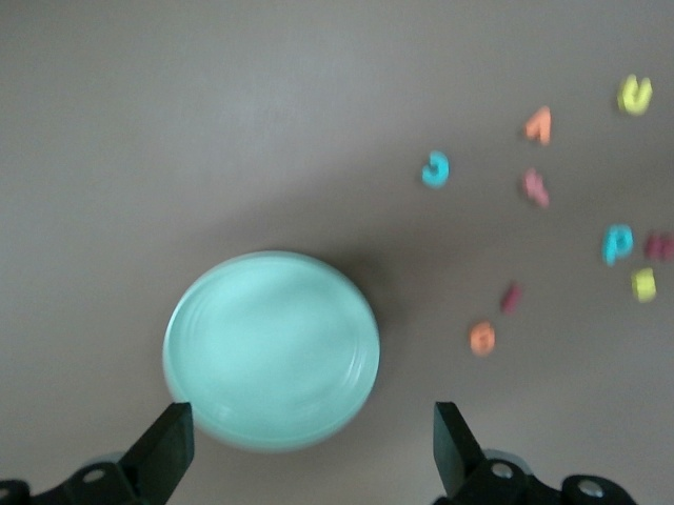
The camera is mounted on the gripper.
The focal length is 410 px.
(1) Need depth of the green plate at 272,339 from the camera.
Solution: 393 millimeters
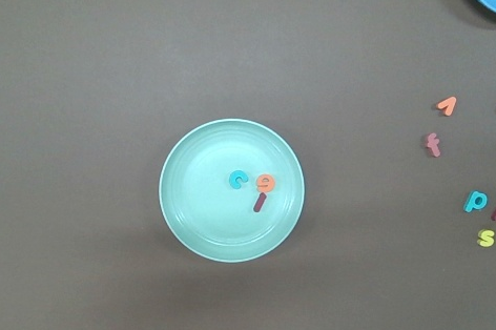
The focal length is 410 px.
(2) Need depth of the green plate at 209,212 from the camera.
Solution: 575 millimeters
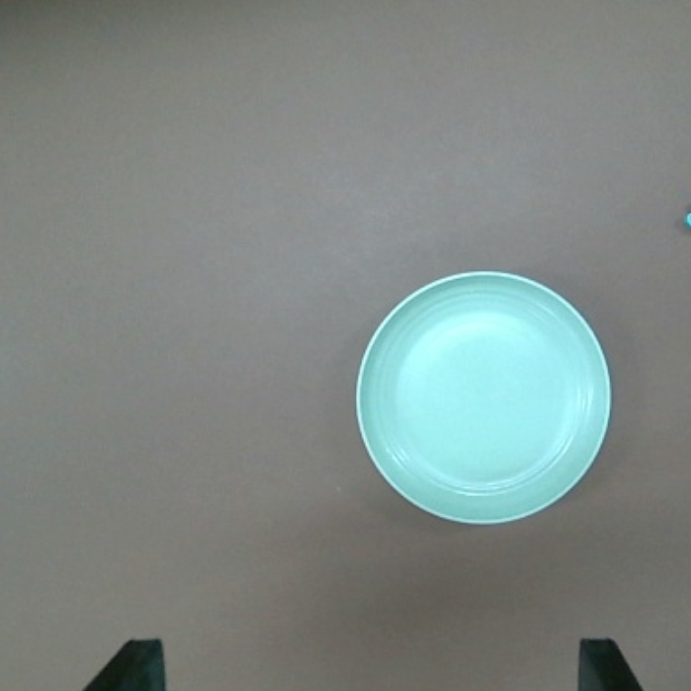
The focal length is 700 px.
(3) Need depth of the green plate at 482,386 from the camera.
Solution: 562 millimeters
